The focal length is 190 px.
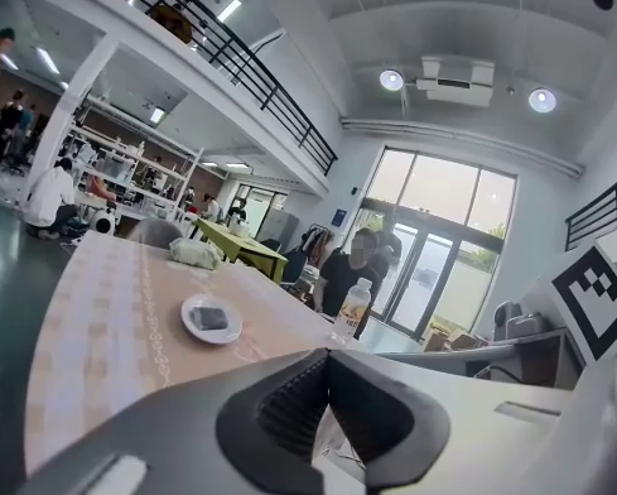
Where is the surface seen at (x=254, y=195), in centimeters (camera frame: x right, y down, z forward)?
(-177.0, -170.3, 607.0)

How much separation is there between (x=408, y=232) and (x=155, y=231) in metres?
4.391

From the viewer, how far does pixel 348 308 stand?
0.484m

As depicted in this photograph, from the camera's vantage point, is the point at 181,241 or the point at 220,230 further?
the point at 220,230

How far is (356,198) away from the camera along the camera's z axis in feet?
14.995

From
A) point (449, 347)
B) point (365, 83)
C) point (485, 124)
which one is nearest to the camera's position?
point (449, 347)

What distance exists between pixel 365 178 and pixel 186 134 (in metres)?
4.500

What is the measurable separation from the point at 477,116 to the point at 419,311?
15.447 ft

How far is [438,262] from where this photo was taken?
3546mm

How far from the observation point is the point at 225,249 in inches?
63.44

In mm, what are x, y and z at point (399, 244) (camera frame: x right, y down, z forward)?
(1156, -49, 2265)

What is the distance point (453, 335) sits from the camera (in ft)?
8.536

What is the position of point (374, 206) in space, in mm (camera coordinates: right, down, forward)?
(1613, -1037, 4514)

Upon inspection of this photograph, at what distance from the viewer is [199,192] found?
18.391 feet

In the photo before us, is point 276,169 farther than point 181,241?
Yes

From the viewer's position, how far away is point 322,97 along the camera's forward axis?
13.375 feet

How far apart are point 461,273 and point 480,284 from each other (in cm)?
47.7

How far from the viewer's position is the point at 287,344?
392mm

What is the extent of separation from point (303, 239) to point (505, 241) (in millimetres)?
4584

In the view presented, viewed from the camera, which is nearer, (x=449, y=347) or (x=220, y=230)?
(x=220, y=230)

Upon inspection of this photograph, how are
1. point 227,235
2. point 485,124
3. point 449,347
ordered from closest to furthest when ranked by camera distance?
1. point 227,235
2. point 449,347
3. point 485,124

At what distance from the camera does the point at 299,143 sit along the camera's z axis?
13.515 feet

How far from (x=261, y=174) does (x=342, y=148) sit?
247.6 centimetres
